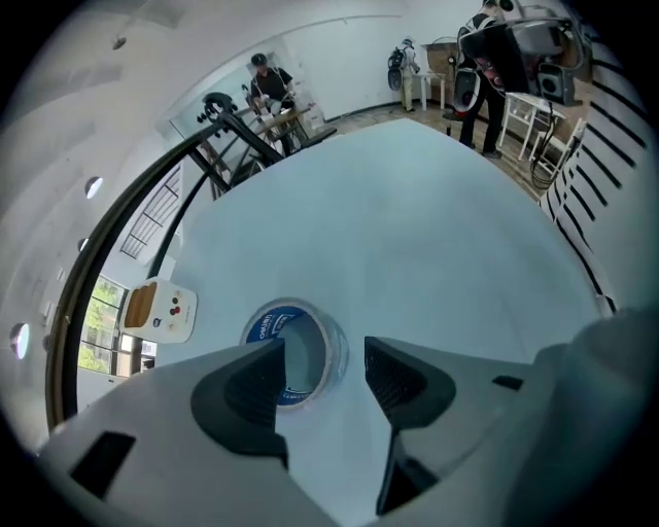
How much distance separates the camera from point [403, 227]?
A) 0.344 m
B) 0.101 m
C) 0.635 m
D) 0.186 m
D
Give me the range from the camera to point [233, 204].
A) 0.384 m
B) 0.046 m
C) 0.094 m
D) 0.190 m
A
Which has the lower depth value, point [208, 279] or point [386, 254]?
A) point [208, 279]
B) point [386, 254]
B
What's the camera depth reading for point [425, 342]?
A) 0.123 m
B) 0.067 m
A
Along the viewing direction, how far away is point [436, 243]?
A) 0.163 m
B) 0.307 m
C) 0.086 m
A
